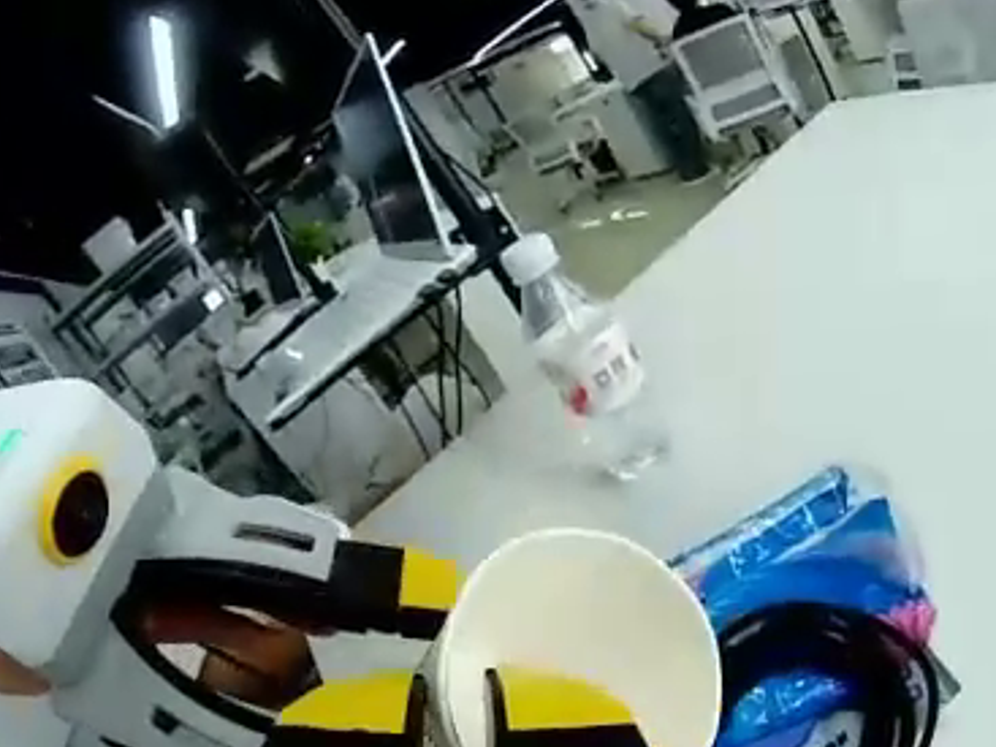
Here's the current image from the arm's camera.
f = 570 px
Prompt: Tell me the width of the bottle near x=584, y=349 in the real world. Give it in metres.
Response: ~0.056 metres

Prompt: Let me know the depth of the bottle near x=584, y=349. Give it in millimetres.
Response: ~332 millimetres

